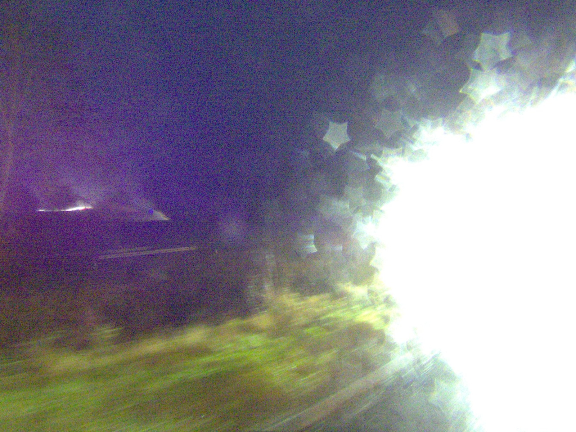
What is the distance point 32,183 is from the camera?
803 inches

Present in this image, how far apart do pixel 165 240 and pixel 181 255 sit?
82.3ft

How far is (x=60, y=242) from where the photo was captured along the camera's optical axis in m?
64.9

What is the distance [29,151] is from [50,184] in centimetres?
216

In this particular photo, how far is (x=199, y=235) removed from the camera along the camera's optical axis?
66.7 metres

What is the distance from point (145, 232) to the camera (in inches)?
3070

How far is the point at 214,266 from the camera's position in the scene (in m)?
29.3

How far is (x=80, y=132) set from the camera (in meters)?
21.3

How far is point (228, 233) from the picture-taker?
2737 inches

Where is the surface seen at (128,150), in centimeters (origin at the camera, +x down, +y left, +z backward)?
(-451, 1145, -2490)

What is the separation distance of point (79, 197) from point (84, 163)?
2.22 m

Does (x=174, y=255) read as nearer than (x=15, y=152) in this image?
No

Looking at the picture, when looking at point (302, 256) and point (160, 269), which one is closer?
point (302, 256)

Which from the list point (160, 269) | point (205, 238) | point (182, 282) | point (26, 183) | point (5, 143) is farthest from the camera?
point (205, 238)

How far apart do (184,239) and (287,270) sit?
43835mm

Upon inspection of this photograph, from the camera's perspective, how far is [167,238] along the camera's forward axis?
63.0m

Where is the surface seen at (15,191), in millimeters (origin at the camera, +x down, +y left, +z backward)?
(-1421, 16349, -20416)

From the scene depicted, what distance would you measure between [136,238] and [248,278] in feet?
154

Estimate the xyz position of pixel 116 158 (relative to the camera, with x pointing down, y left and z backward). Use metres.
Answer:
(-3.88, 12.03, -24.26)

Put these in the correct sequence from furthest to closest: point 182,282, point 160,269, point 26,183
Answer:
point 160,269 > point 182,282 > point 26,183

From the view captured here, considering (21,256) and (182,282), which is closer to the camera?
(21,256)

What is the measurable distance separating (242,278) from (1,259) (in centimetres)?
1285

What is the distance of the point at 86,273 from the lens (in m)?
26.1
